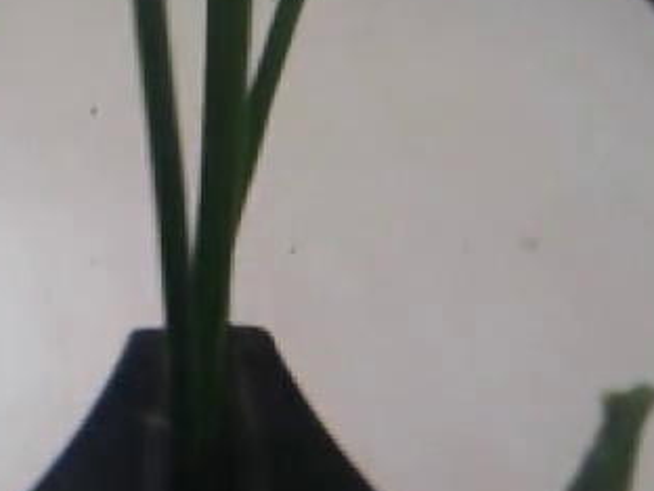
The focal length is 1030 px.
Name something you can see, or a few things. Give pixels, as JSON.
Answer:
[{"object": "stems", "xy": [219, 87]}]

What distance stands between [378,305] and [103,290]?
0.118m

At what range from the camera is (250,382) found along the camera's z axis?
102 mm

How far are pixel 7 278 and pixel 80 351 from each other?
0.044 meters

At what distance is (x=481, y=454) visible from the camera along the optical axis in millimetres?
418

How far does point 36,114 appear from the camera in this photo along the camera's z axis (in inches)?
18.44

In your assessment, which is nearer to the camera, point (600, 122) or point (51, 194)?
point (51, 194)

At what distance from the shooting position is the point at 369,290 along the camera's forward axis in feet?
1.497

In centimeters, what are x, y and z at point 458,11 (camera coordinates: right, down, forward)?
(8.0, -14.2, 62.9)

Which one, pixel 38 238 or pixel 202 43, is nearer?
pixel 38 238

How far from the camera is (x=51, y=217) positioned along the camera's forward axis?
0.430 m

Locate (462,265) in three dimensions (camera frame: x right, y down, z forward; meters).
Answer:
(0.061, 0.008, 0.484)

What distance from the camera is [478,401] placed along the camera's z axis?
1.427 ft

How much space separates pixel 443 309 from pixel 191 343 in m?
0.361

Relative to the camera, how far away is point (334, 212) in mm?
482

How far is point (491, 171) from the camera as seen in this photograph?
53.6 cm

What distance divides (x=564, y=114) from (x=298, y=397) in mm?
511

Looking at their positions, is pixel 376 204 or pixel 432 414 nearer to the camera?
pixel 432 414
